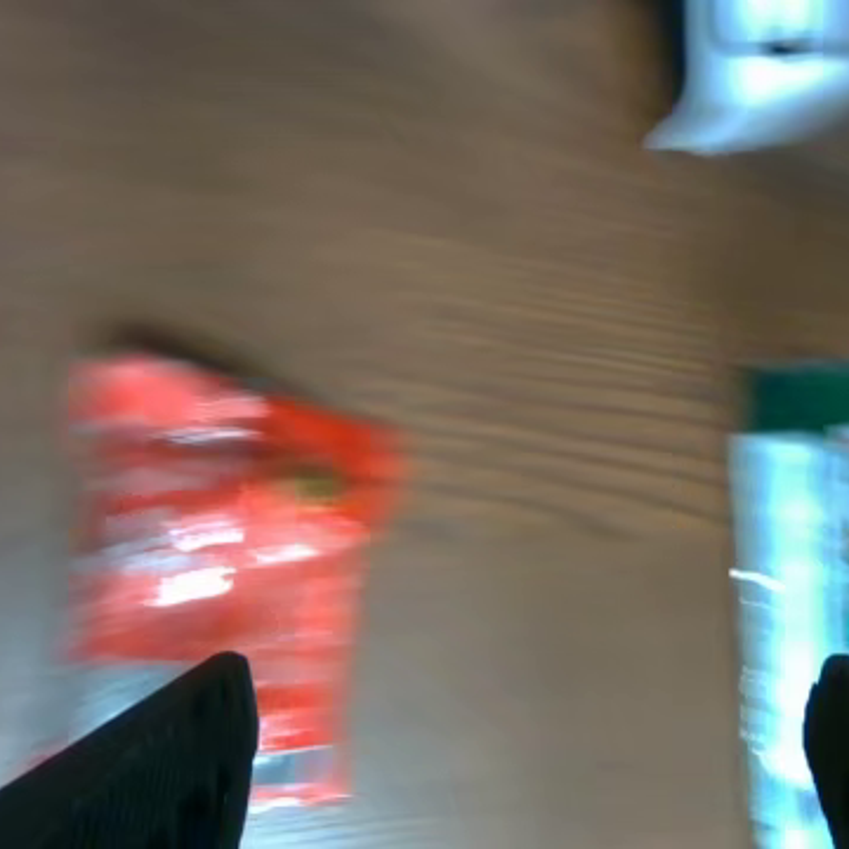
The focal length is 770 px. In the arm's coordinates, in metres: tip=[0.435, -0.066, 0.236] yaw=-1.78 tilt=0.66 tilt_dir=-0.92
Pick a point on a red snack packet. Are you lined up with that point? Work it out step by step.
Red snack packet: at (234, 479)
Where the gripper would land, going straight down: (265, 529)
Gap right in the picture ≈ -0.011 m
Gap up in the picture ≈ 0.018 m
Picture right, in the arm's axes = (cos(yaw), sin(yaw)) = (cos(-1.78), sin(-1.78)) = (-0.208, -0.978)
Picture up, in the arm's axes = (-sin(yaw), cos(yaw)) = (0.978, -0.208)
Move = gap right × picture right + gap up × picture up = -0.011 × (-0.208, -0.978) + 0.018 × (0.978, -0.208) = (0.020, 0.007) m
Target = tip + move = (0.435, -0.066) + (0.020, 0.007) = (0.455, -0.059) m
Length of the move = √(0.020² + 0.007²) = 0.021 m
Lined up (within 0.02 m)? 0.021 ≥ 0.02, so no
